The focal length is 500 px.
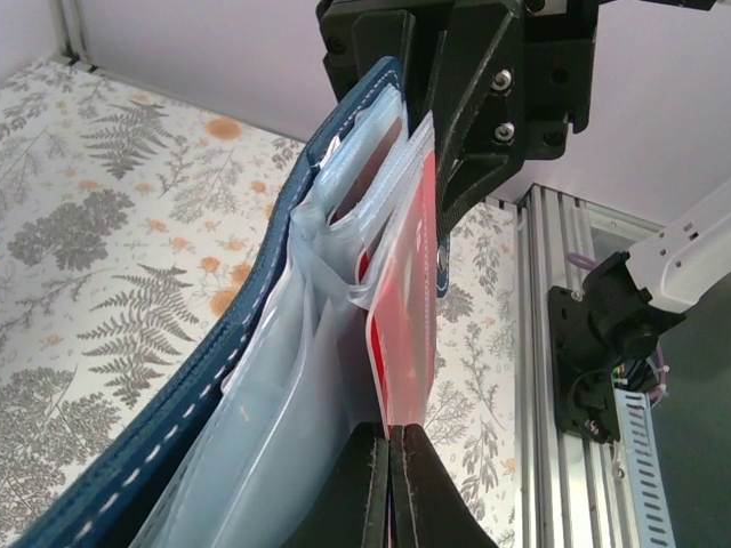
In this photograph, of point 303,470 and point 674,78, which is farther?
point 674,78

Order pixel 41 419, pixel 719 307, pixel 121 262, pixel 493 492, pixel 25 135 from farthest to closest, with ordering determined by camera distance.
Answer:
pixel 719 307, pixel 25 135, pixel 121 262, pixel 493 492, pixel 41 419

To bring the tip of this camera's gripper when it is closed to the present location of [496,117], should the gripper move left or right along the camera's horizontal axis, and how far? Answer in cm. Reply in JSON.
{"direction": "right", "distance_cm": 4.1}

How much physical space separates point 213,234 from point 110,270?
0.367 feet

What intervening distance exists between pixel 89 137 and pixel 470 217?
19.79 inches

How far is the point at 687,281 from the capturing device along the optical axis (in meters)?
0.422

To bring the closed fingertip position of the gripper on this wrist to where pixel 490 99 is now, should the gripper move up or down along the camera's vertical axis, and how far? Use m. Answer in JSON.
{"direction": "up", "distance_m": 0.093}

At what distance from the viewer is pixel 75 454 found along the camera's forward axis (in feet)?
1.303

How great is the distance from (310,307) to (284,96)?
73.3 cm

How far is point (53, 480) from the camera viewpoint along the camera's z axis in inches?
15.12

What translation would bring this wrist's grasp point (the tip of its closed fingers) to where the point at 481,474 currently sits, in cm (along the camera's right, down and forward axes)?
(10.6, 15.7, 37.1)

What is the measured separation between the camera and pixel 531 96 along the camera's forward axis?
0.600 ft

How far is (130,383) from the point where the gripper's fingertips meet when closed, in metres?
0.412

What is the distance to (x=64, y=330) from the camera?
0.458 metres

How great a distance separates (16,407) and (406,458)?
450 mm

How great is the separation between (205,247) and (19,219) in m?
0.186

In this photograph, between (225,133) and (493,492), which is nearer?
(493,492)

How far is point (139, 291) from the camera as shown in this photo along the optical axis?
50.1cm

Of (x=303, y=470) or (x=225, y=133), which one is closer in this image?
(x=303, y=470)

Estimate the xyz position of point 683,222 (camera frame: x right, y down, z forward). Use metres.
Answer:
(0.280, -0.046, 0.423)

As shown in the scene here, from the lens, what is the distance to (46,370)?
1.418 ft

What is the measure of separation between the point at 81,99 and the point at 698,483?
2.844ft

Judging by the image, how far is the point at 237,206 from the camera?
602 mm

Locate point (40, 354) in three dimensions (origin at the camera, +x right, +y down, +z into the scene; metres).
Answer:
(-0.285, 0.071, 0.439)

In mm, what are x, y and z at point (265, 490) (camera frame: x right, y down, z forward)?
(-14, 30, 69)

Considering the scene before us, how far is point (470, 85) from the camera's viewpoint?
145 millimetres

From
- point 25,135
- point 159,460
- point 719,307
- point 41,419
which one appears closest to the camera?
point 159,460
